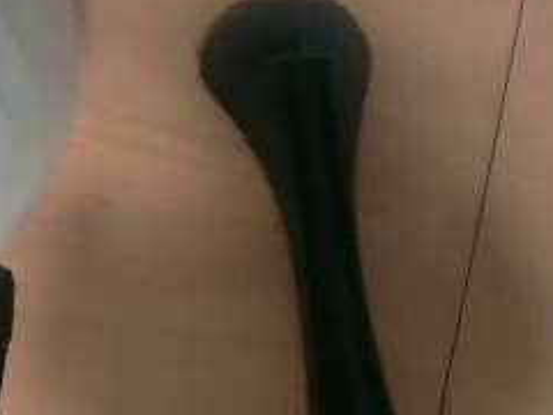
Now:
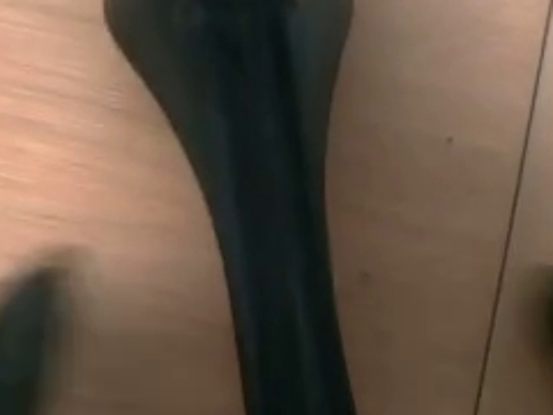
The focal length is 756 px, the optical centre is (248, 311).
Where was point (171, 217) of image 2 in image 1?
[246, 211]
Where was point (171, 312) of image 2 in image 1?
[249, 275]
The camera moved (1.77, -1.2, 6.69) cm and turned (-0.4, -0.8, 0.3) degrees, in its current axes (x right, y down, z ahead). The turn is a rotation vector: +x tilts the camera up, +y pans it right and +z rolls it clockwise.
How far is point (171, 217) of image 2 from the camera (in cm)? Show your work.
Same point in image 1: (246, 211)
Lens distortion: small
Corrected for the turn = (246, 211) rotated by (0.4, 0.8, -0.3) degrees = (256, 206)
Parallax in x = 256 − 171 = 85 px
Pixels from centre = 256 − 248 = 8 px
Depth = (focal length × move right − pixels from centre × move ahead) ÷ parallax = (756 × 1.77 − 8 × 6.69) ÷ 85 = (1338.12 − 53.52) ÷ 85 = 1284.6 ÷ 85 = 15.1 cm
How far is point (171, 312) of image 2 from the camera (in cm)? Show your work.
Same point in image 1: (249, 275)
Lens distortion: small
Corrected for the turn = (249, 275) rotated by (0.4, 0.8, -0.3) degrees = (259, 270)
Parallax in x = 259 − 171 = 88 px
Pixels from centre = 259 − 248 = 11 px
Depth = (focal length × move right − pixels from centre × move ahead) ÷ parallax = (756 × 1.77 − 11 × 6.69) ÷ 88 = (1338.12 − 73.59) ÷ 88 = 1264.53 ÷ 88 = 14.4 cm
